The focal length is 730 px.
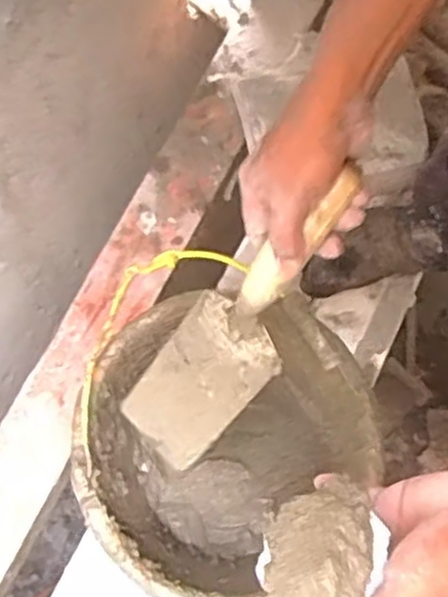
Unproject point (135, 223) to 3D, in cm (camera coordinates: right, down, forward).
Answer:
(-10.9, -9.3, 92.0)

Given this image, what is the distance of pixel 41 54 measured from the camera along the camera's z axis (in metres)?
0.85

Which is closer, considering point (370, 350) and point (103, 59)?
point (370, 350)

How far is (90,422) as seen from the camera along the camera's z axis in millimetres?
640

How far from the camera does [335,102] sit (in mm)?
454

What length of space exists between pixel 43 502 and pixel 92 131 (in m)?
0.52

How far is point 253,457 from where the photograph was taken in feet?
2.62

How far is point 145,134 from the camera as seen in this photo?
1.20 metres

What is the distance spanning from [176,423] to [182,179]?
407 mm

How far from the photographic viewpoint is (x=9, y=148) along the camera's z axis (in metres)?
0.93

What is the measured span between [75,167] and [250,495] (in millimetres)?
573

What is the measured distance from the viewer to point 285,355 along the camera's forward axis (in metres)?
0.71

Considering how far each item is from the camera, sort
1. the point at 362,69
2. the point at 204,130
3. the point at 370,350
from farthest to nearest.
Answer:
the point at 204,130, the point at 370,350, the point at 362,69

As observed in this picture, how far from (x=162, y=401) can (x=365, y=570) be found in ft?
0.82

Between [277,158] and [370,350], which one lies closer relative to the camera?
[277,158]

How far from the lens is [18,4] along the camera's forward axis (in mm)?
768

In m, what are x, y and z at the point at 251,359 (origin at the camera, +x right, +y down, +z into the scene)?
(0.022, 0.049, 0.590)

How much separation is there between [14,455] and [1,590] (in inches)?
5.86

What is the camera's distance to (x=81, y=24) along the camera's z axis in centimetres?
87.6

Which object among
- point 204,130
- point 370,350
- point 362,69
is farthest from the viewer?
point 204,130

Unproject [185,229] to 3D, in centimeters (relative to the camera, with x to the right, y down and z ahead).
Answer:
(-4.7, -8.6, 92.4)

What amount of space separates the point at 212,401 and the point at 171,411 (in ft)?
0.13

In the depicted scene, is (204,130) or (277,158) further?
(204,130)
